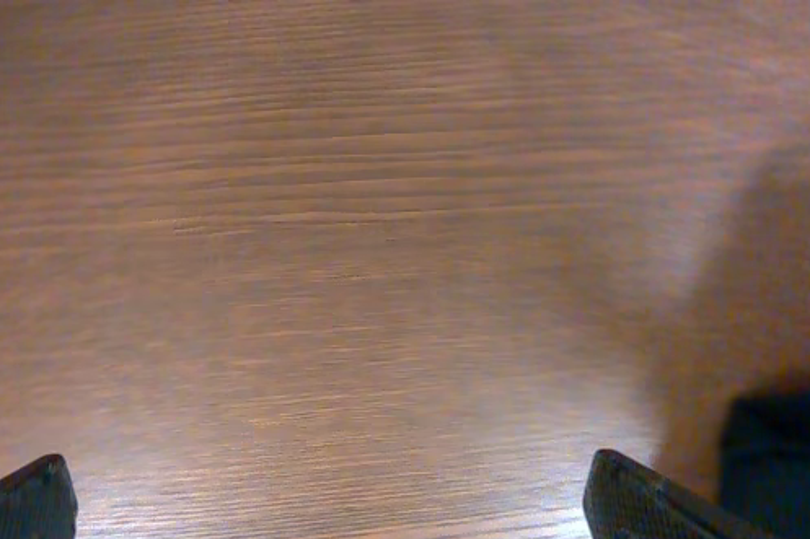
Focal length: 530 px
To be level with the black fabric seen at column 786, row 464, the gripper must still advance 4.2 in.
In this image, the black fabric sits on the gripper's right.
